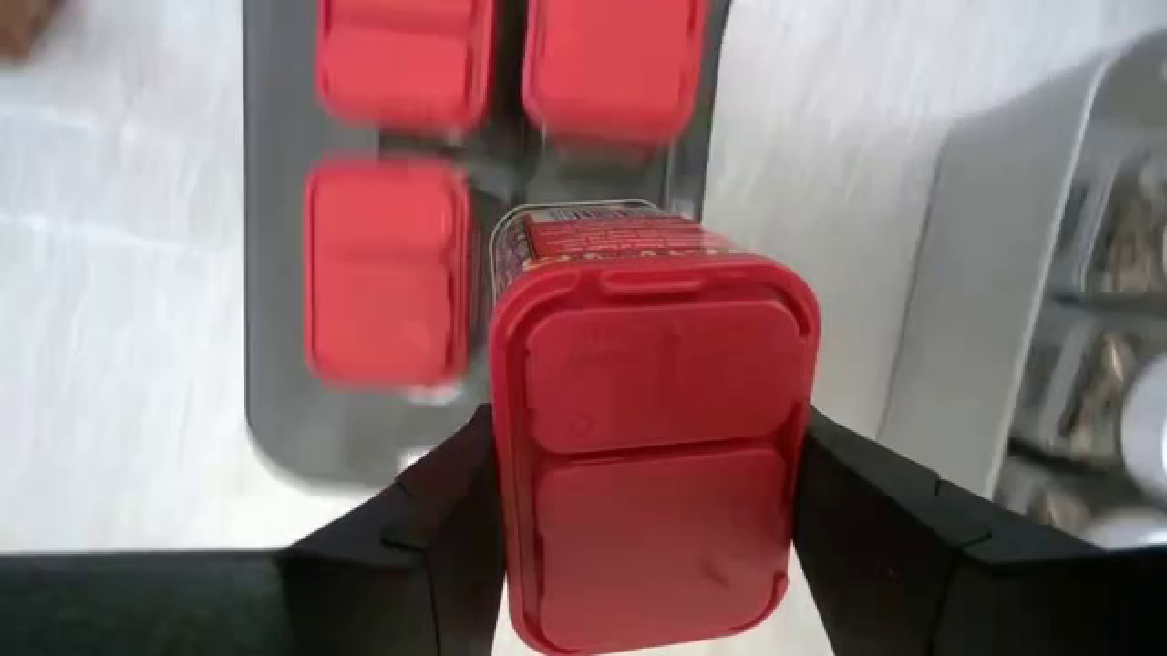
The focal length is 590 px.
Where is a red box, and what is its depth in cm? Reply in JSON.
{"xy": [648, 458], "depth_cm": 9.0}
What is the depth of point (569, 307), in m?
0.082
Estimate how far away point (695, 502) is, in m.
0.093
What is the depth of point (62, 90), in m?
0.232
